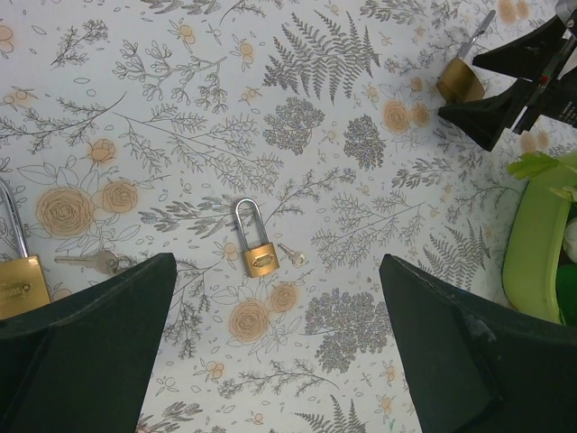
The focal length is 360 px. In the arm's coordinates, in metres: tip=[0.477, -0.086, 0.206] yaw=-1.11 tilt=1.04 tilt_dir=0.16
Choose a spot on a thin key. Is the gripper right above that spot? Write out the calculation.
Thin key: pixel (105, 262)
Where the gripper would land: (189, 257)
Gap right in the image ≈ -0.068 m
Gap up in the image ≈ -0.003 m
Image right, in the arm's axes = (cos(yaw), sin(yaw)) = (cos(-1.11), sin(-1.11)) = (0.445, -0.896)
Image up, in the arm's axes = (-sin(yaw), cos(yaw)) = (0.896, 0.445)
Move = gap right * image right + gap up * image up = -0.068 * (0.445, -0.896) + (-0.003) * (0.896, 0.445) = (-0.033, 0.060) m
New position = tip + move = (0.477, -0.086) + (-0.033, 0.060) = (0.444, -0.026) m
Distance to move = sqrt((-0.033)^2 + 0.060^2) = 0.068 m
Lined up (within 0.02 m)? 0.068 >= 0.02, so no
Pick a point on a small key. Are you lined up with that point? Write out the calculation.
Small key: pixel (297, 257)
Where the gripper would land: (189, 257)
Gap right in the image ≈ 0.108 m
Gap up in the image ≈ 0.000 m
Image right, in the arm's axes = (cos(yaw), sin(yaw)) = (cos(-1.11), sin(-1.11)) = (0.445, -0.896)
Image up, in the arm's axes = (-sin(yaw), cos(yaw)) = (0.896, 0.445)
Move = gap right * image right + gap up * image up = 0.108 * (0.445, -0.896) + 0.000 * (0.896, 0.445) = (0.048, -0.097) m
New position = tip + move = (0.477, -0.086) + (0.048, -0.097) = (0.525, -0.183) m
Distance to move = sqrt(0.048^2 + (-0.097)^2) = 0.108 m
Lined up (within 0.02 m)? 0.108 >= 0.02, so no
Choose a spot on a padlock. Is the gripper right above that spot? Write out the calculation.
Padlock: pixel (261, 259)
Where the gripper would land: (189, 257)
Gap right in the image ≈ 0.064 m
Gap up in the image ≈ -0.002 m
Image right, in the arm's axes = (cos(yaw), sin(yaw)) = (cos(-1.11), sin(-1.11)) = (0.445, -0.896)
Image up, in the arm's axes = (-sin(yaw), cos(yaw)) = (0.896, 0.445)
Move = gap right * image right + gap up * image up = 0.064 * (0.445, -0.896) + (-0.002) * (0.896, 0.445) = (0.027, -0.058) m
New position = tip + move = (0.477, -0.086) + (0.027, -0.058) = (0.504, -0.144) m
Distance to move = sqrt(0.027^2 + (-0.058)^2) = 0.064 m
Lined up (within 0.02 m)? 0.064 >= 0.02, so no
